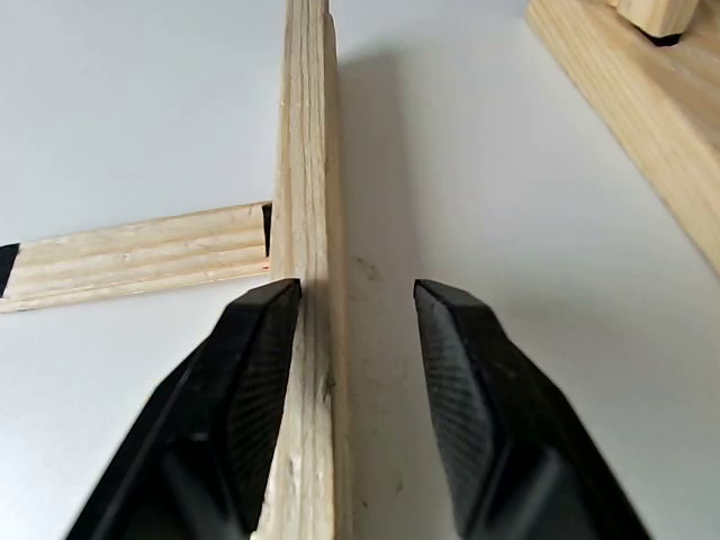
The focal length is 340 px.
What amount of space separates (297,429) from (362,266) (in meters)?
0.072

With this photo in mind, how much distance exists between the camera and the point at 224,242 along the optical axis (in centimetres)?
14.6

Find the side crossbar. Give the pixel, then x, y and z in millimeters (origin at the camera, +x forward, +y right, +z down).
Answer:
(135,255), at (146, -95, -10)

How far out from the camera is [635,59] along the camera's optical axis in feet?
0.487

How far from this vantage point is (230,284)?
14.0cm

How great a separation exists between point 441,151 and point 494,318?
4.73 inches

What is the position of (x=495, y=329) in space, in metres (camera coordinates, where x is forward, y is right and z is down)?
(0.067, 0.027, 0.010)

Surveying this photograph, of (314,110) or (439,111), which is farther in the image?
(439,111)

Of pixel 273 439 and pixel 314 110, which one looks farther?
pixel 314 110

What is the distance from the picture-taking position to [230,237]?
147mm

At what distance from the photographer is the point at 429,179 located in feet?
0.521

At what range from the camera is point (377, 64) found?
0.193m

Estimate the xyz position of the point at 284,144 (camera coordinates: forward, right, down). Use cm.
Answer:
(12.6, -2.7, -5.0)

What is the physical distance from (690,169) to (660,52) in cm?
6.0

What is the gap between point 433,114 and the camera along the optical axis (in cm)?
17.6

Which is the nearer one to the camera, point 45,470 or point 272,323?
point 272,323

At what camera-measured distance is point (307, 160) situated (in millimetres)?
122

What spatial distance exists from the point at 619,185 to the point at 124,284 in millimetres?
221
